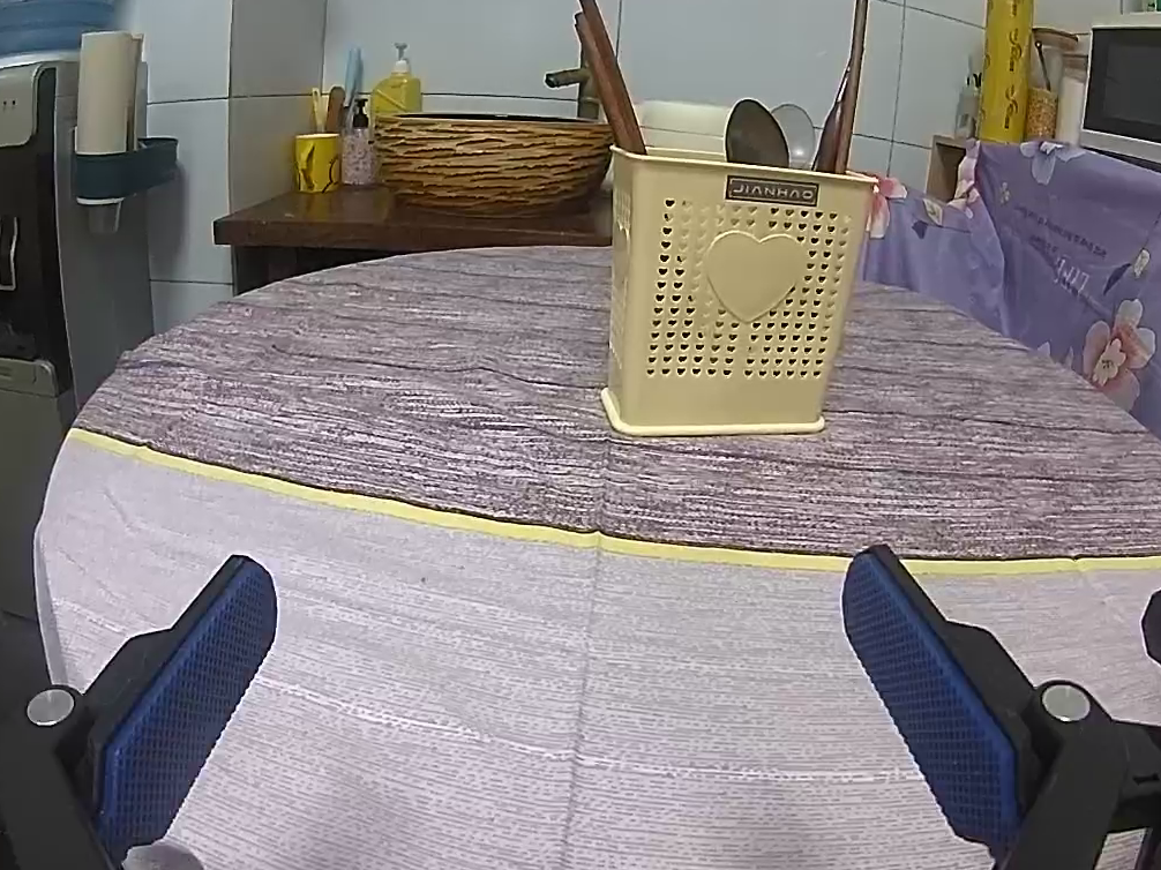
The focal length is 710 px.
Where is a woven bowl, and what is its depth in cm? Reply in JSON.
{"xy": [494, 157], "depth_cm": 94.5}
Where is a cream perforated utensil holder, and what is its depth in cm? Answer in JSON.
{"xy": [719, 300], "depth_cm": 36.8}
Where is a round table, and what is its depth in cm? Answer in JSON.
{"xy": [443, 734], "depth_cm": 19.3}
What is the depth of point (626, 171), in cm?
35.6
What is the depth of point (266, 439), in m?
0.360
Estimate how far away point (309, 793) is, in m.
0.164
